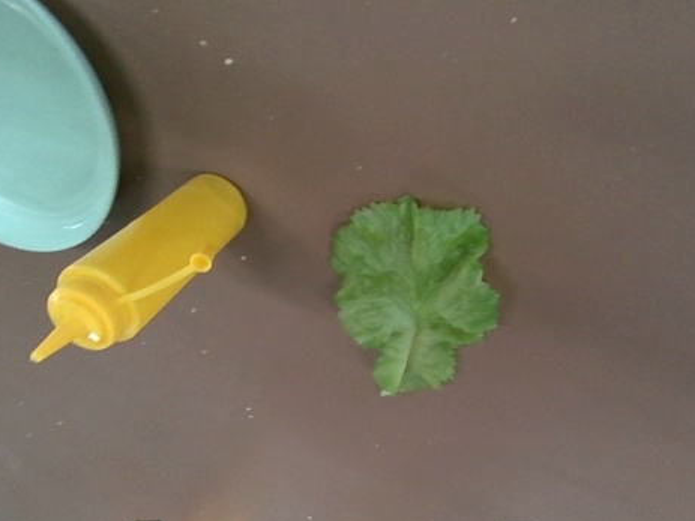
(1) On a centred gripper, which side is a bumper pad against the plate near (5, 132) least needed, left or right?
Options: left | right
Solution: right
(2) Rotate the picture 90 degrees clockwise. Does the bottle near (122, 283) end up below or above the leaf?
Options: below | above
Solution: above
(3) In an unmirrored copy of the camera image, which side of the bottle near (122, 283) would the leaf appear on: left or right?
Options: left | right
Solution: right
